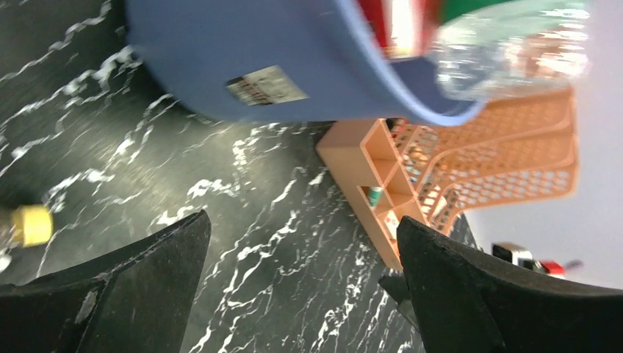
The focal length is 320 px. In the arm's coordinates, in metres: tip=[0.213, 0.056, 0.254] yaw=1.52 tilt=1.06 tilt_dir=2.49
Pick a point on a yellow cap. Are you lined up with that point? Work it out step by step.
Yellow cap: pixel (31, 216)
Spot straight below the gripper: (136, 186)
Error right in the image ≈ -0.085 m
Error up in the image ≈ -0.015 m
Image right, in the arm's axes = (cos(yaw), sin(yaw)) = (cos(1.52), sin(1.52)) = (0.051, 0.999)
Image up, in the arm's axes = (-sin(yaw), cos(yaw)) = (-0.999, 0.051)
Move = error right * image right + error up * image up = -0.085 * (0.051, 0.999) + (-0.015) * (-0.999, 0.051) = (0.011, -0.086) m
New position = tip + move = (0.213, 0.056) + (0.011, -0.086) = (0.224, -0.030) m
Distance to move = sqrt(0.011^2 + (-0.086)^2) = 0.087 m
Lined up (within 0.02 m)? 0.087 >= 0.02, so no
